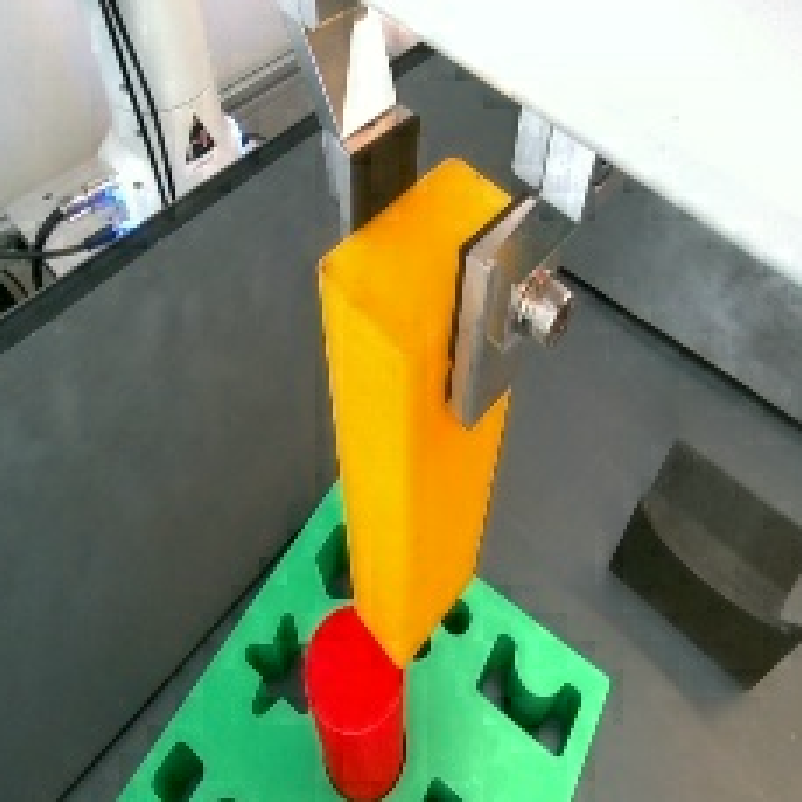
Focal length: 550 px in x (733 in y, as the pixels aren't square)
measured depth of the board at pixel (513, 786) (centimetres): 33.6
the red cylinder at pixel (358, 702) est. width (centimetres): 4.5
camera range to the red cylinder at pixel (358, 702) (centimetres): 26.0
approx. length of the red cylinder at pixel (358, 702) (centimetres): 9.9
